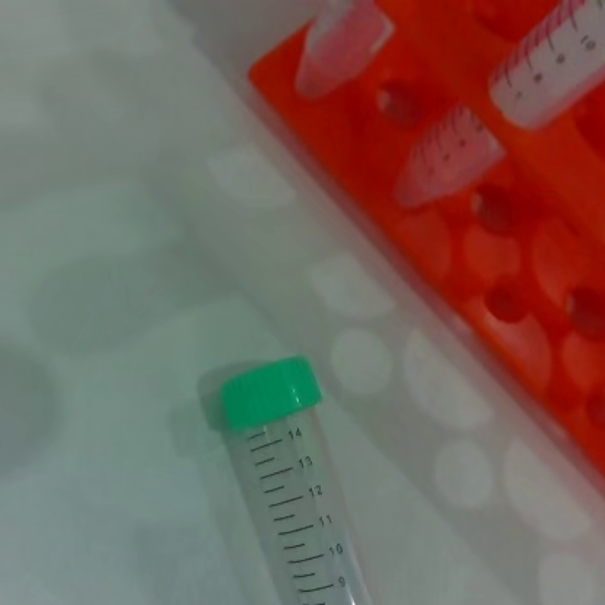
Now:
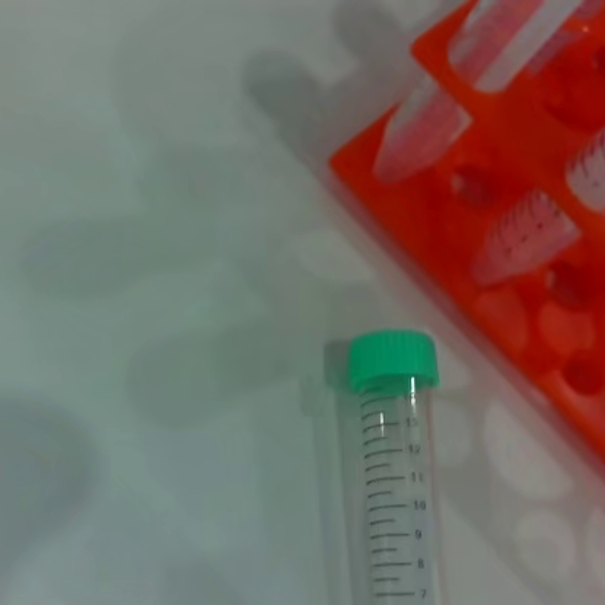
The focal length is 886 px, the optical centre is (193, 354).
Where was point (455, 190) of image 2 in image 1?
[381, 107]
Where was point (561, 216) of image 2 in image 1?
[484, 132]
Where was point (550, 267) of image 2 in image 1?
[476, 189]
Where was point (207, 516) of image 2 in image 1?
[114, 452]
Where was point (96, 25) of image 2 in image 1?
out of view
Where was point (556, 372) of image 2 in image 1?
[479, 299]
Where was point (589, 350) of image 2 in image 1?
[514, 276]
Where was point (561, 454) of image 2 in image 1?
[483, 382]
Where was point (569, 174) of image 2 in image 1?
[492, 86]
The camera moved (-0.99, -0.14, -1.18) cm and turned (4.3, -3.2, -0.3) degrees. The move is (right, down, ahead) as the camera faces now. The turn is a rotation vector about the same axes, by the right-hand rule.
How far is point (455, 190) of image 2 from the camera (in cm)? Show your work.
Match in image 1: (381, 107)
Lens distortion: small
Corrected for the turn = (381, 107) rotated by (-4.3, 3.2, 0.3) degrees = (431, 176)
Disparity in x = 431 - 455 = -24 px
Pixels from centre = 431 - 193 = 238 px
Depth = (focal length · move right - pixels from centre · move ahead) / disparity = (886 · (-0.99) - 238 · (-1.18)) / (-24) = (-877.14 - (-280.84)) / (-24) = -596.3 / (-24) = 24.8 cm
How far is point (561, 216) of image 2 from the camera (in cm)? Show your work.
Match in image 1: (484, 132)
Lens distortion: small
Corrected for the turn = (484, 132) rotated by (-4.3, 3.2, 0.3) degrees = (536, 199)
Disparity in x = 536 - 561 = -25 px
Pixels from centre = 536 - 193 = 343 px
Depth = (focal length · move right - pixels from centre · move ahead) / disparity = (886 · (-0.99) - 343 · (-1.18)) / (-25) = (-877.14 - (-404.74)) / (-25) = -472.4 / (-25) = 18.9 cm
